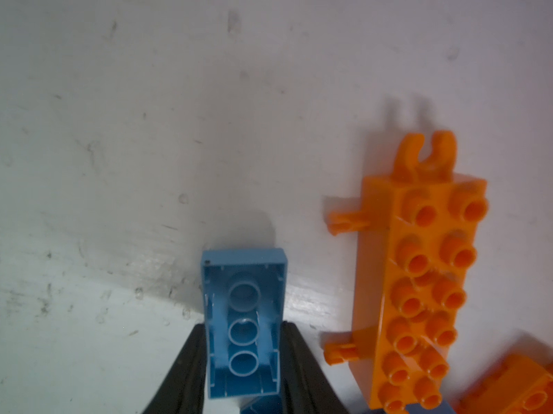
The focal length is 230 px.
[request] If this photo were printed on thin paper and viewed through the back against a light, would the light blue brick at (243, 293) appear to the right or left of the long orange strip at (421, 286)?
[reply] Right
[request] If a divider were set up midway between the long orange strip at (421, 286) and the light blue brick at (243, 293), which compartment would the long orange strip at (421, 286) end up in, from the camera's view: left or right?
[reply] Right
